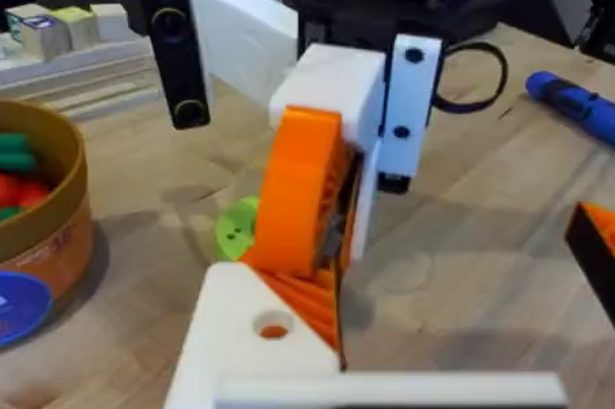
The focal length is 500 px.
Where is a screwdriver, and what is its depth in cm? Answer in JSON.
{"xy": [606, 118], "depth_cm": 59.6}
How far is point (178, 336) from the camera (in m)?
0.318
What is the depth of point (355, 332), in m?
0.340
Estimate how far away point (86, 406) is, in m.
0.275
